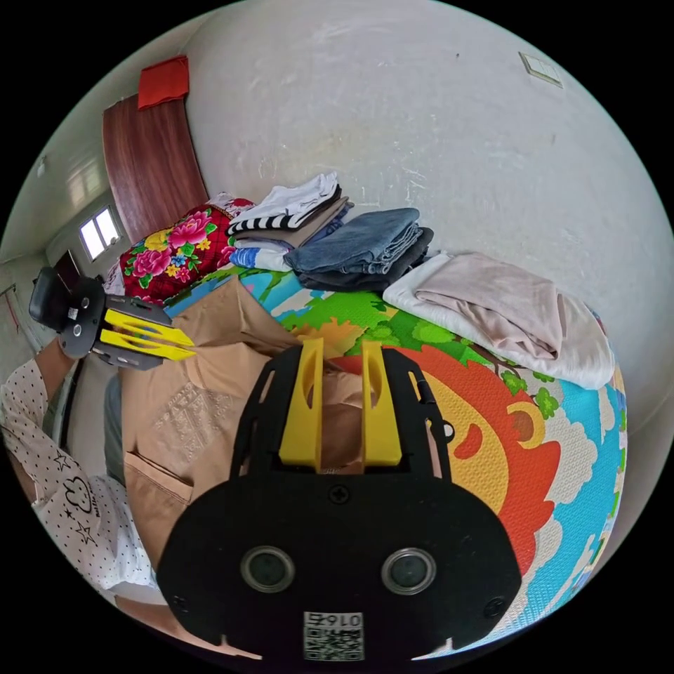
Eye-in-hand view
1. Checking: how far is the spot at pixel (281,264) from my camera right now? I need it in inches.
I'd say 25.0 in.
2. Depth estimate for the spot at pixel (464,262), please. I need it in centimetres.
About 45.1 cm.
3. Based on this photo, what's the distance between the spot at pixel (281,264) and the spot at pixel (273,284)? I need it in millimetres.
86 mm or so.
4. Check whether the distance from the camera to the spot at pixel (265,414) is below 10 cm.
yes
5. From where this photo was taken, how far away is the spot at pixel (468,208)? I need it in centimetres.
43.1 cm from the camera.
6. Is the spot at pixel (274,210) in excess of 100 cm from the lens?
no
